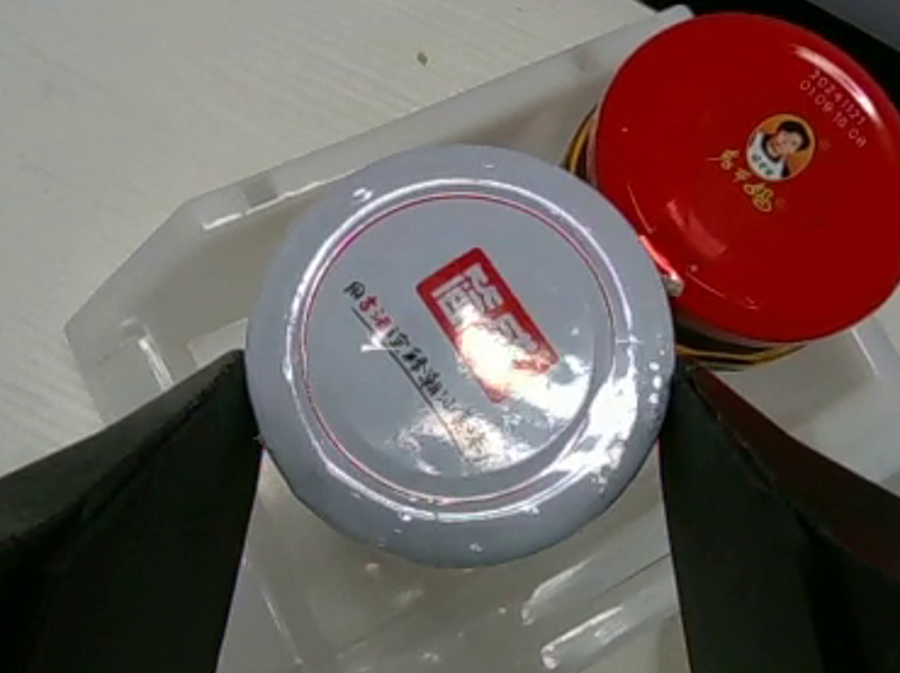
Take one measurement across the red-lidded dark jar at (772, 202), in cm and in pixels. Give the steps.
Physical size ≈ 6.6 cm
Endpoints: (667, 29), (847, 326)
Apparent size = √((847 - 667)² + (326 - 29)²) = 347 px
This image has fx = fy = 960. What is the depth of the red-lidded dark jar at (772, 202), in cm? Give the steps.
Depth = focal length × physical size / apparent size = 960 × 6.6 / 347 = 18.3 cm
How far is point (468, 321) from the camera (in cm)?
13.5
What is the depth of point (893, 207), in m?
0.177
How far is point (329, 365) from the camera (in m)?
0.133
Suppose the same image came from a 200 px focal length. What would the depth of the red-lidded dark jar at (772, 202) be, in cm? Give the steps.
Depth = focal length × physical size / apparent size = 200 × 6.6 / 347 = 3.8 cm
